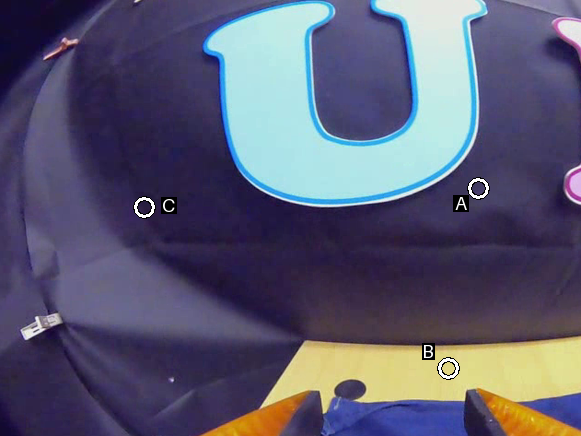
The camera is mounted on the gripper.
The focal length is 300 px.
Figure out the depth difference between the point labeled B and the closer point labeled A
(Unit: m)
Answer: 0.113
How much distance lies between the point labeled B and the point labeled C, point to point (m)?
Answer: 0.628
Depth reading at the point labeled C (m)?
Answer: 0.490
